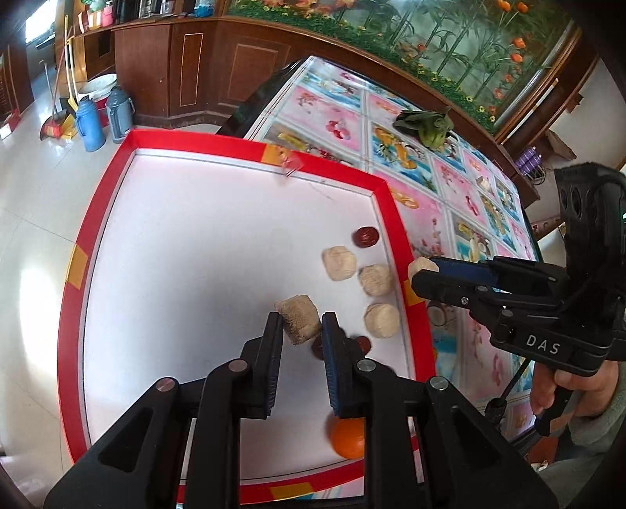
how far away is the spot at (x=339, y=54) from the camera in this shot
roughly 34.5 inches
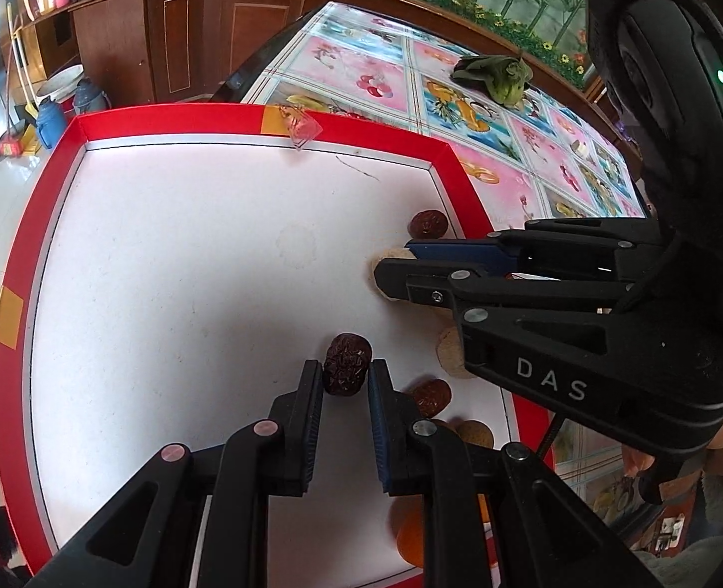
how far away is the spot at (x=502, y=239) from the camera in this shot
roughly 5.0 inches
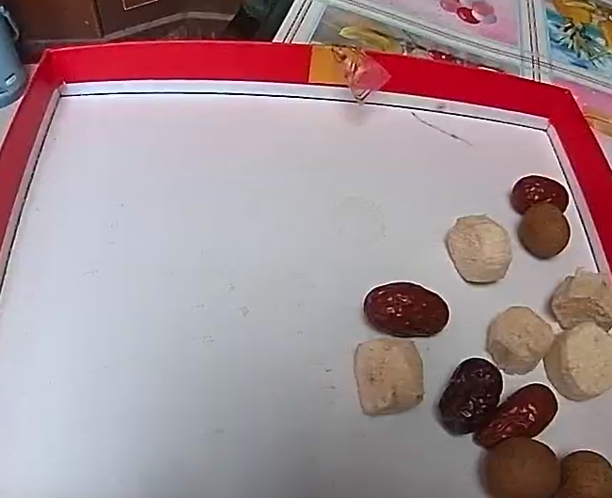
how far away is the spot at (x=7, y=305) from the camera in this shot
roughly 7.9 inches
